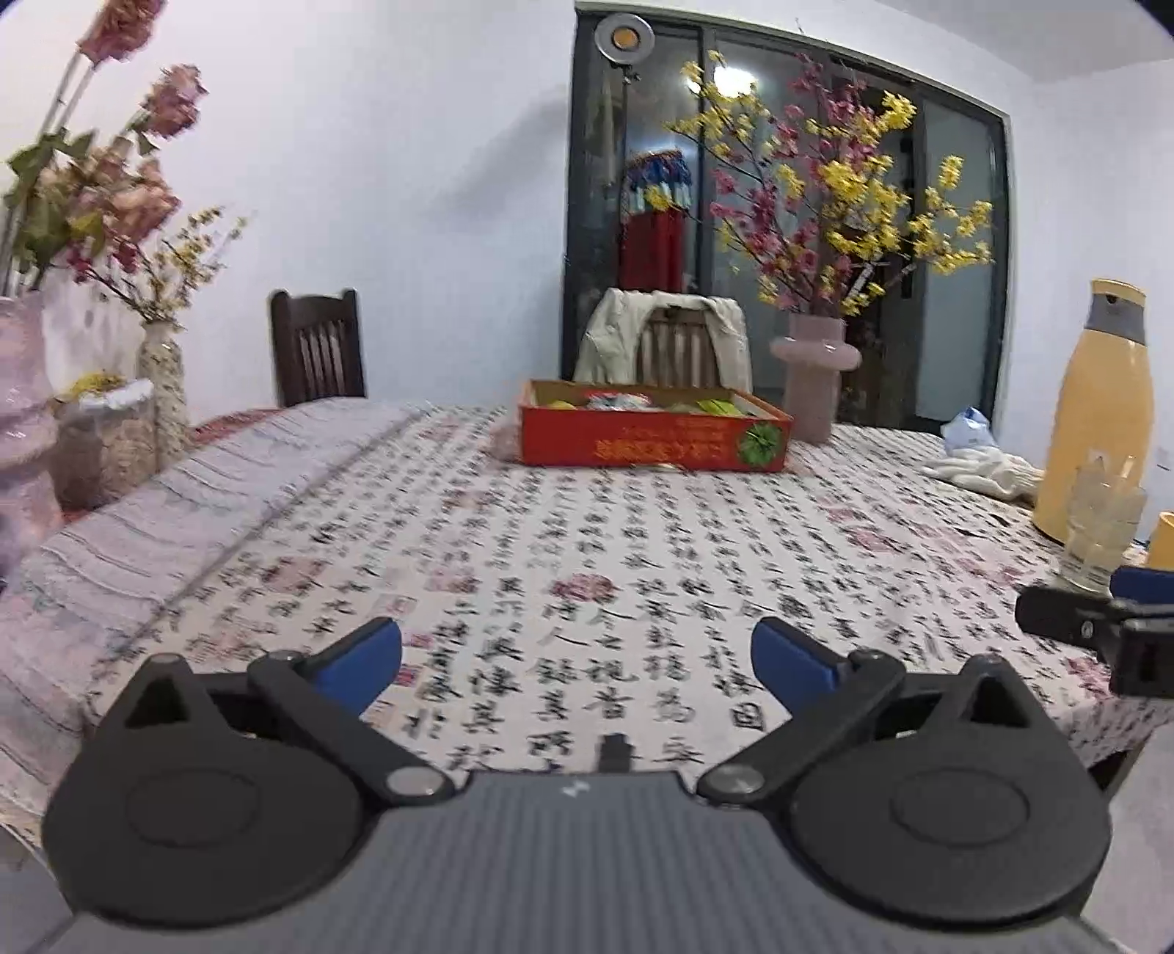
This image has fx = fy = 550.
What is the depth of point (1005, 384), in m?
2.194
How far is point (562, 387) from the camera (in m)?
0.802
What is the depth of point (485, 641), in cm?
30.1
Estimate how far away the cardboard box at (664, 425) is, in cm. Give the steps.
Actual size: about 31.3 cm
Edges: (520, 422), (790, 429)
Size in the image = sqrt((790 - 520)^2 + (429 - 422)^2) = 270 px
Depth = focal length * actual size / size in the image = 550 * 31.3 / 270 = 63.8 cm
